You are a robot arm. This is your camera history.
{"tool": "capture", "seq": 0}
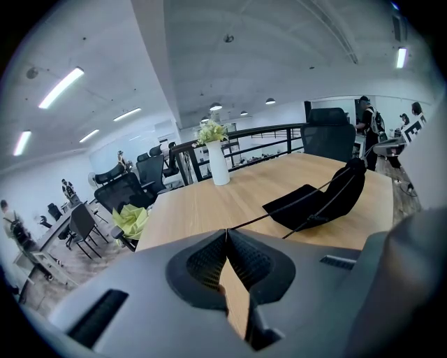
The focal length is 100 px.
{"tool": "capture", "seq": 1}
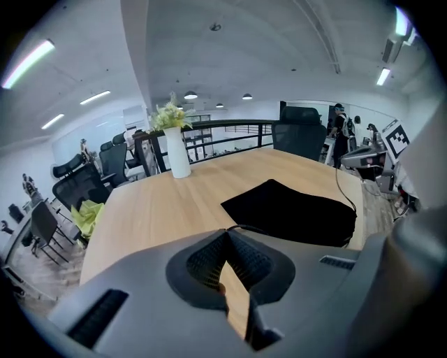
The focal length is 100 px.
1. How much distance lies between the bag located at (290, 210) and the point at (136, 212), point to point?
around 0.491 metres
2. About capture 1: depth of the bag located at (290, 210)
around 0.262 metres
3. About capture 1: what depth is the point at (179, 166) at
around 0.468 metres
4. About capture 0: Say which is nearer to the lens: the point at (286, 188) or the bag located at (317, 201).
the bag located at (317, 201)
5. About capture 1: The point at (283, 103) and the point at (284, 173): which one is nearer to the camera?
the point at (284, 173)
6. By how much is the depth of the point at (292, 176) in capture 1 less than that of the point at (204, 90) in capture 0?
3.121 metres
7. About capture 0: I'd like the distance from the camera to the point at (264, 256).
around 0.061 metres
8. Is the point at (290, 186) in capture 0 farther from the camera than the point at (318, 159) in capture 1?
nope
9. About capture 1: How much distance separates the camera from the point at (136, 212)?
around 0.293 metres
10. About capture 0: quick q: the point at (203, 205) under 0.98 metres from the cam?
yep
